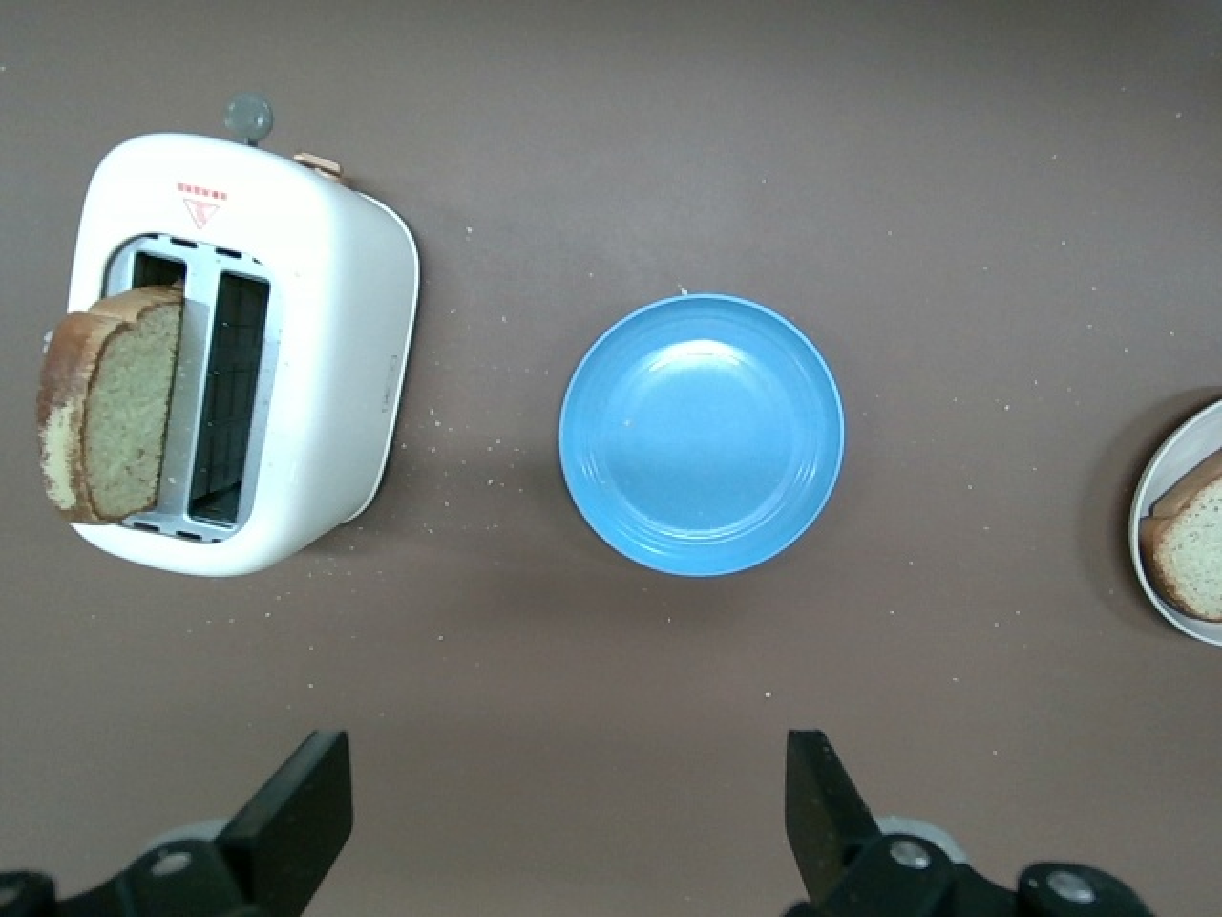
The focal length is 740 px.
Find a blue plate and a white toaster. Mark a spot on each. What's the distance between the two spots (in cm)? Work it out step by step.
Blue plate: pixel (701, 434), depth ≈ 53.2 cm
White toaster: pixel (344, 384), depth ≈ 40.2 cm
Offset in the image plane ≈ 21.0 cm
Depth offset = 53.2 - 40.2 = 13.0 cm
Total distance = √(offset in the image plane² + depth offset²) = √(21.0² + 13.0²) = 24.7 cm
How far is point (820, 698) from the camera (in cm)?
57.8
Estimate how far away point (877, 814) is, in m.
0.598
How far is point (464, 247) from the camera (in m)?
0.513
